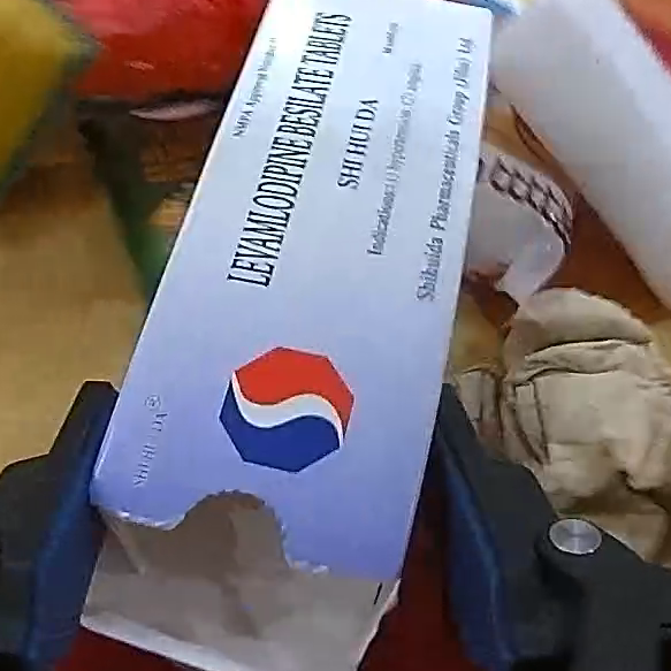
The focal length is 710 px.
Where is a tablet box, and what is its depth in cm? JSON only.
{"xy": [266, 444], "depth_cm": 9.4}
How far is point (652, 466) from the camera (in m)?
0.103
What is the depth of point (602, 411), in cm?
10.9
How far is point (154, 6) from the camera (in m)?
0.164
